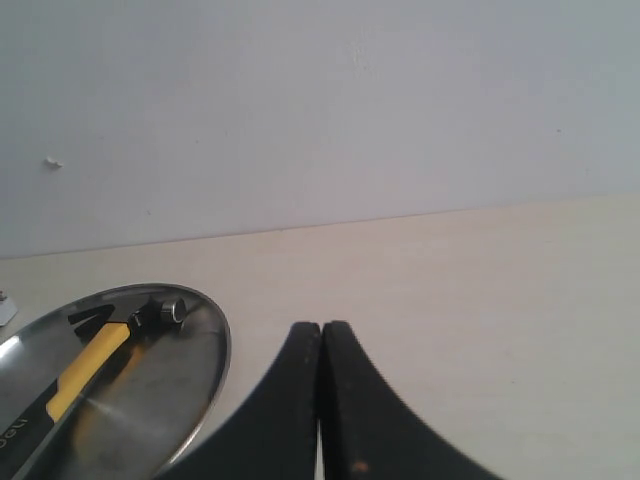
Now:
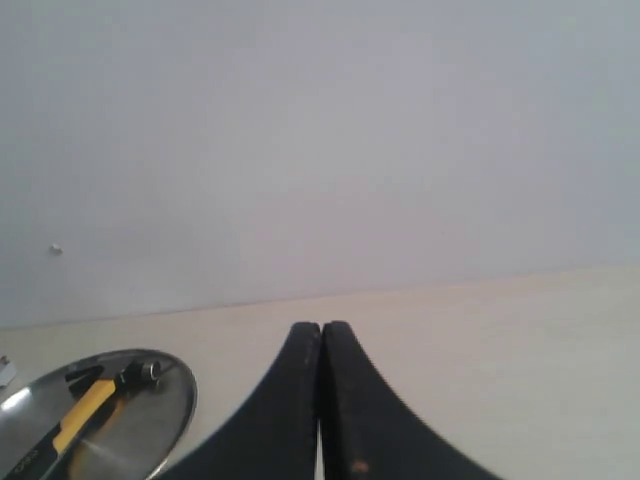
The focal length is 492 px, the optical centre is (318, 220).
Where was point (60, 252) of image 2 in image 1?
[57, 166]
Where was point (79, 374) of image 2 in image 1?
[86, 315]
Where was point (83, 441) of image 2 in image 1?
[89, 401]
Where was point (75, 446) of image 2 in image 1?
[80, 407]
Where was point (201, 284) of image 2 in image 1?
[229, 203]
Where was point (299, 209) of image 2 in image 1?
[352, 99]
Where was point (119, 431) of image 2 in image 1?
[135, 387]
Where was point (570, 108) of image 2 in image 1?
out of view
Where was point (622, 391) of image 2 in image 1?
out of view
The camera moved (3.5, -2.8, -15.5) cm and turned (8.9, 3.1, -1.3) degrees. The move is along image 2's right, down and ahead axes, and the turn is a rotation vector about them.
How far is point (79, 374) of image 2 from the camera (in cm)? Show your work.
In image 1: (86, 315)
Lens distortion: small
With the camera's turn undone = (86, 315) rotated by (-8.9, -3.1, 1.3) degrees = (38, 395)
Disparity in x = 38 − 79 = -41 px
Pixels from centre = 38 − 318 = -280 px
Depth = (focal length × move right − pixels from centre × move ahead) ÷ disparity = (492 × 3.5 − (-280) × (-15.5)) ÷ (-41) = (1722 − 4340) ÷ (-41) = -2618 ÷ (-41) = 63.9 cm
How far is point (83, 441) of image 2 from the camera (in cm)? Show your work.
In image 1: (89, 401)
Lens distortion: small
With the camera's turn undone = (89, 401) rotated by (-8.9, -3.1, 1.3) degrees = (32, 494)
Disparity in y = 494 − 441 = 53 px
Pixels from centre = 494 − 220 = 274 px
Depth = (focal length × move down − pixels from centre × move ahead) ÷ disparity = (492 × (-2.8) − 274 × (-15.5)) ÷ 53 = (-1377.6 − (-4247)) ÷ 53 = 2869.4 ÷ 53 = 54.1 cm
